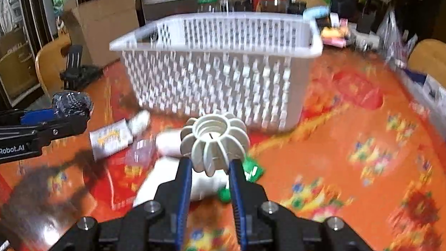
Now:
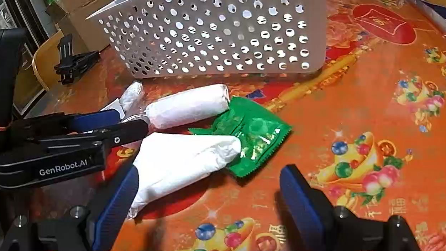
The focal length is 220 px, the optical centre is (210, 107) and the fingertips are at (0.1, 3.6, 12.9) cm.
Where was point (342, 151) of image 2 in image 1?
[299, 190]
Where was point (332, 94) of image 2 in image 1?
[300, 148]
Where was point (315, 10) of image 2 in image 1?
[298, 88]
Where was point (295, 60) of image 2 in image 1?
[275, 120]
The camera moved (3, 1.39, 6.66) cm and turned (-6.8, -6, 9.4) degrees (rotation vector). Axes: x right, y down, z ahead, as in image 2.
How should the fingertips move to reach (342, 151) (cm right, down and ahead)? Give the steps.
Same point in image 1: (299, 190)
Lens distortion: too large to triangulate
Depth by eye ≈ 15.1 cm
Right of the camera ≈ 10.7 cm
Down from the camera ≈ 3.6 cm
From the fingertips = (right, down, depth) − fingertips = (10.7, 3.6, 15.1) − (0.1, 3.6, 12.9) = (10.6, 0.0, 2.2) cm
Between the fingers? no
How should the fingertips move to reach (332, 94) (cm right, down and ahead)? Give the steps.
Same point in image 1: (300, 148)
Lens distortion: too large to triangulate
Depth by eye ≈ 19.7 cm
Right of the camera ≈ 12.4 cm
Down from the camera ≈ -1.2 cm
From the fingertips = (right, down, depth) − fingertips = (12.4, -1.2, 19.7) − (0.1, 3.6, 12.9) = (12.3, -4.8, 6.8) cm
Between the fingers? no
